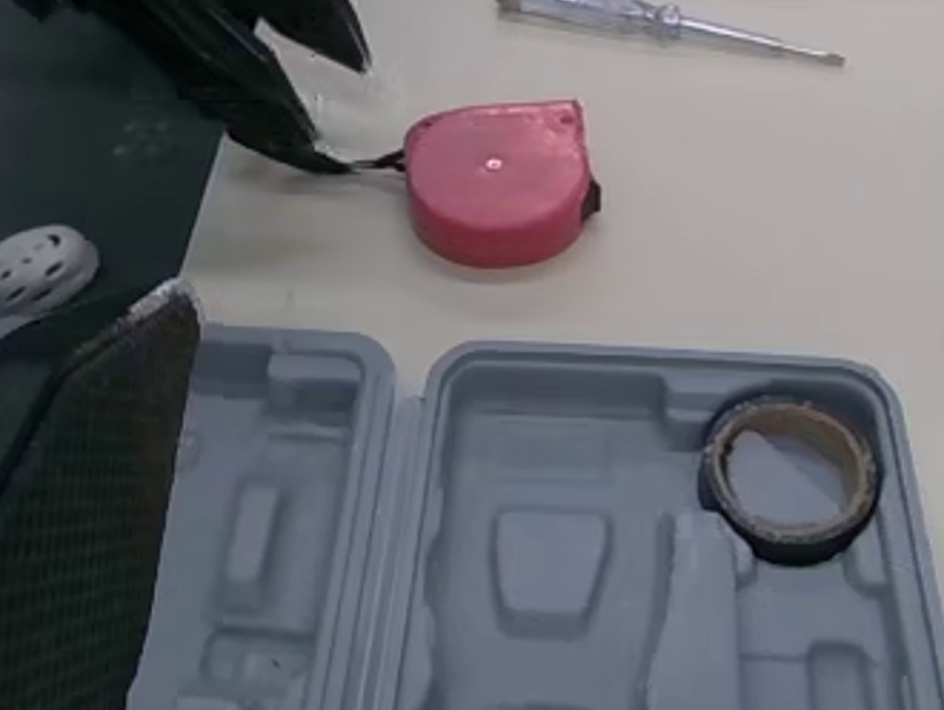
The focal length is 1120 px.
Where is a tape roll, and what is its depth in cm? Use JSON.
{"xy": [793, 545], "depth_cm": 26.2}
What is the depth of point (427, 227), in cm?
35.1
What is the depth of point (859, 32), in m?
0.439
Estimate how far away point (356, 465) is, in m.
0.270
